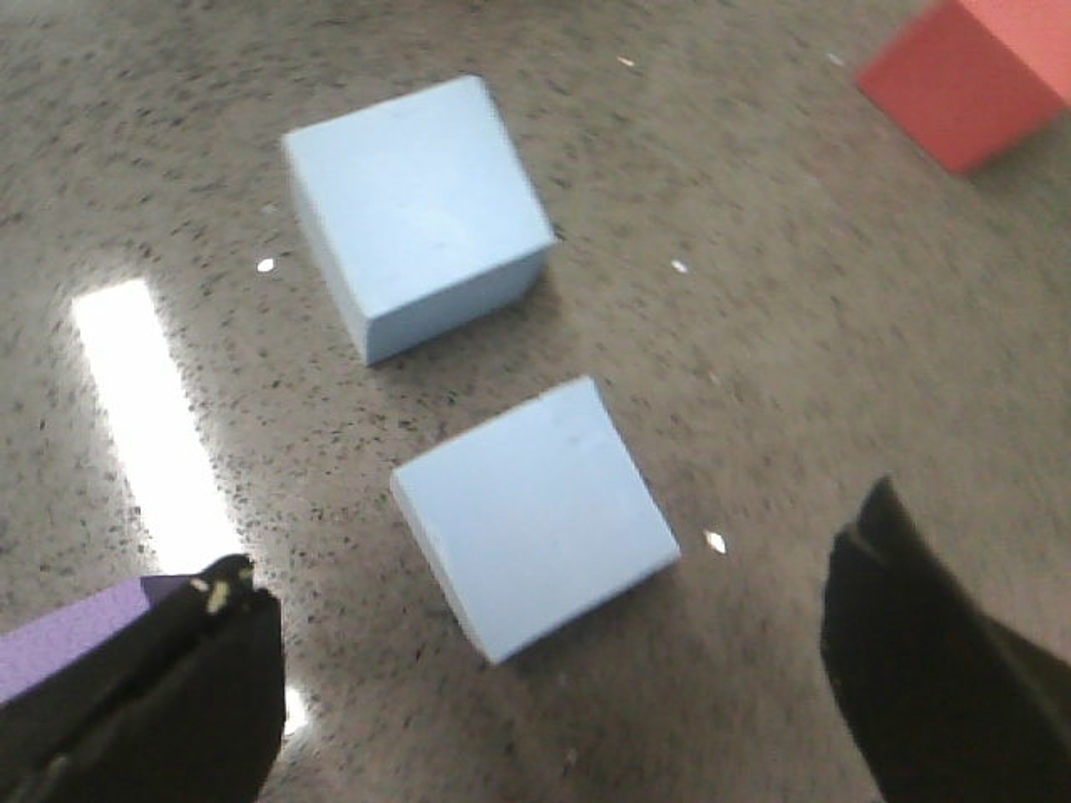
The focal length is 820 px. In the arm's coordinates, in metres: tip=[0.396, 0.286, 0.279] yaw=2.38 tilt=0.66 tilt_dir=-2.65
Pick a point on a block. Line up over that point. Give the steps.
Block: pixel (532, 517)
Going straight down, the gripper lands at: (457, 607)
Offset right in the picture ≈ 0.020 m
Offset up in the picture ≈ 0.023 m
Picture right, in the arm's axes = (cos(yaw), sin(yaw)) = (cos(2.38), sin(2.38)) = (-0.724, 0.690)
Picture up, in the arm's axes = (-sin(yaw), cos(yaw)) = (-0.690, -0.724)
Move = offset right · picture right + offset up · picture up = 0.020 · (-0.724, 0.690) + 0.023 · (-0.690, -0.724) = (-0.030, -0.003) m
Goal = tip + move = (0.396, 0.286) + (-0.030, -0.003) = (0.366, 0.283) m
Distance to move = √((-0.030)² + (-0.003)²) = 0.030 m
Lined up before moving (within 0.02 m)? 0.030 ≥ 0.02, so no
